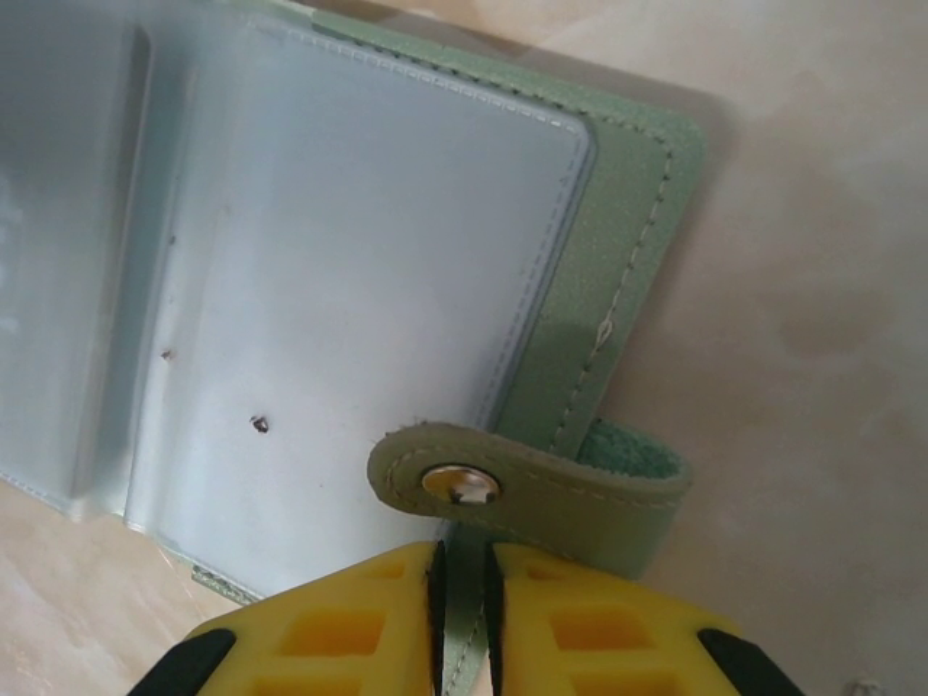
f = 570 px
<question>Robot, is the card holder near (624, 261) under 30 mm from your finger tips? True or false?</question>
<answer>False.</answer>
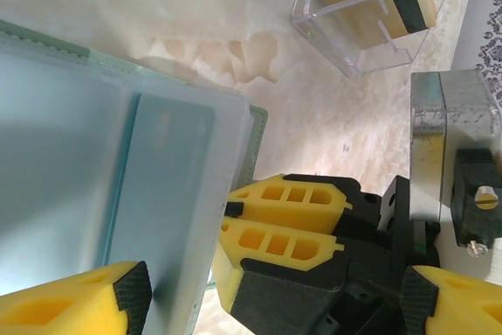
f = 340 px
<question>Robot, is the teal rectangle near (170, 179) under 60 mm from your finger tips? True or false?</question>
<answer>True.</answer>
